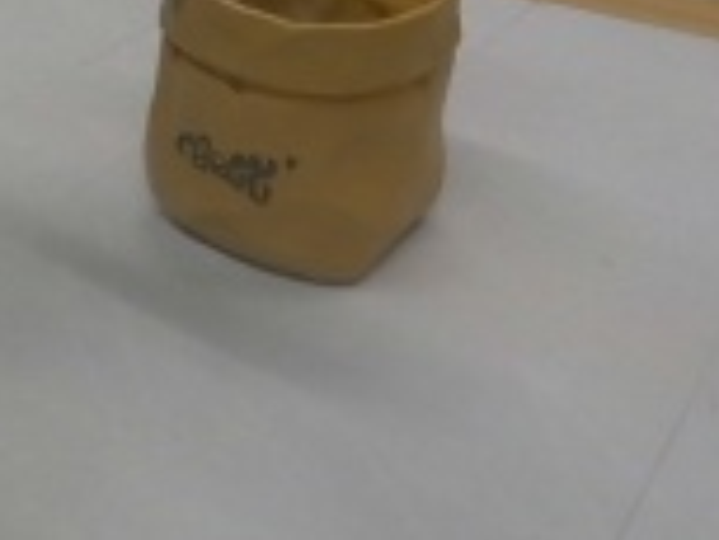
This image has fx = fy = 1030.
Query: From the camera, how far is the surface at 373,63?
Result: 24.1 centimeters.
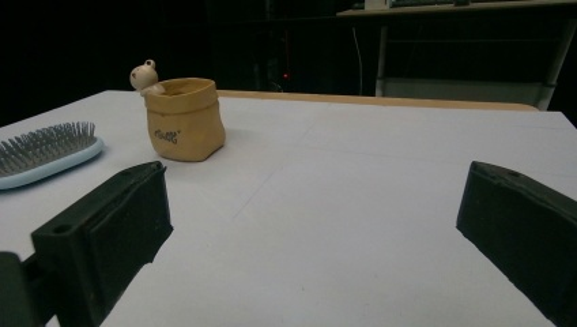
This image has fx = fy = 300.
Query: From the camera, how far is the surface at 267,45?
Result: 202.2 centimeters.
